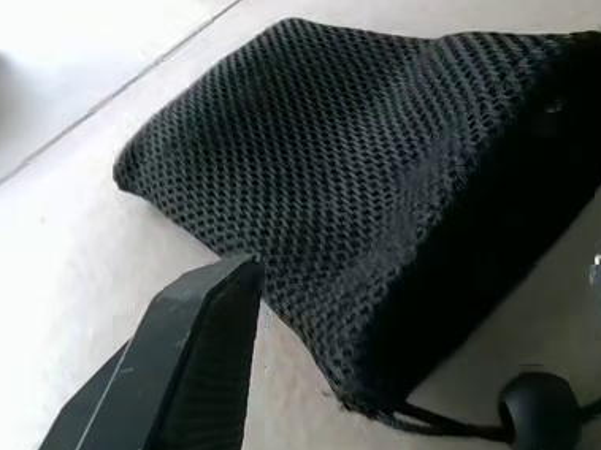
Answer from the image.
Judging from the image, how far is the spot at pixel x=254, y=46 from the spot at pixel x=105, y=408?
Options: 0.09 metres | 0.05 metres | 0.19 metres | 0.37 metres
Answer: 0.19 metres
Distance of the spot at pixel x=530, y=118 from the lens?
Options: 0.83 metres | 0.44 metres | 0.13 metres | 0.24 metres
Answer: 0.13 metres
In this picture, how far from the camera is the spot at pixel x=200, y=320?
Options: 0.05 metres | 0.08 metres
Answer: 0.08 metres
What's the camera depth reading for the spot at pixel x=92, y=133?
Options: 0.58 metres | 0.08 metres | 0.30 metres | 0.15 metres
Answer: 0.30 metres
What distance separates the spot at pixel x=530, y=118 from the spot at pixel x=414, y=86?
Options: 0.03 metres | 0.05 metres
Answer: 0.05 metres
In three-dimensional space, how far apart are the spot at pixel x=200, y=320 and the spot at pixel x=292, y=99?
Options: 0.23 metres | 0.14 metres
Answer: 0.14 metres
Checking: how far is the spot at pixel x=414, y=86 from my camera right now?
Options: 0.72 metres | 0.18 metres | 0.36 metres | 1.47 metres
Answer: 0.18 metres
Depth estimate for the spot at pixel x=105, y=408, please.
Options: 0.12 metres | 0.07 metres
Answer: 0.07 metres
